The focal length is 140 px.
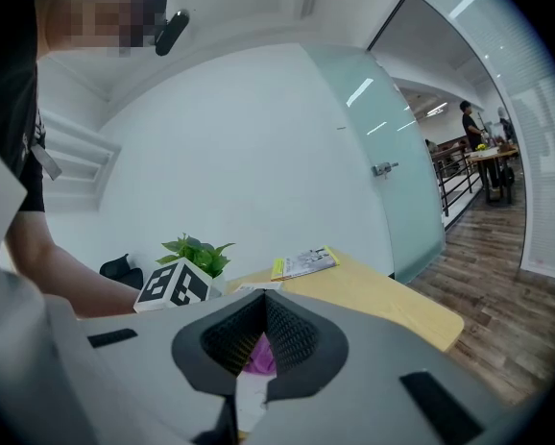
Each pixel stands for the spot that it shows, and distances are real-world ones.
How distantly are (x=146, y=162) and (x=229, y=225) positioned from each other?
886mm

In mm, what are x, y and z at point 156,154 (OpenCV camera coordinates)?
(-943, -541, 870)

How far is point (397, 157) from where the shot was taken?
3.320 ft

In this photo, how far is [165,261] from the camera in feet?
1.28

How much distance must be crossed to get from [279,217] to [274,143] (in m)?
0.53

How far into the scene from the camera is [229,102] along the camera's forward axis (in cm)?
89.7

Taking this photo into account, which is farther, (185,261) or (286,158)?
(286,158)

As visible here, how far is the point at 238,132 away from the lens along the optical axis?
0.93m

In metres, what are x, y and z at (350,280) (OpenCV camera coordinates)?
(0.222, 0.173, 0.399)

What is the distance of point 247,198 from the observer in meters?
0.96

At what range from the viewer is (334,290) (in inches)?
14.95

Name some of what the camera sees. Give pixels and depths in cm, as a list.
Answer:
- yellow-edged book (305, 261): 59.5 cm
- plant (197, 255): 44.7 cm

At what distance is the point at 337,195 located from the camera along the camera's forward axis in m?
1.02

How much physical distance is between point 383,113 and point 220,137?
1.43 meters

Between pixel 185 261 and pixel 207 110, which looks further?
pixel 207 110

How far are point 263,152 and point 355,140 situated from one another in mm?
746

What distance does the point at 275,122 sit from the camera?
94.4 centimetres
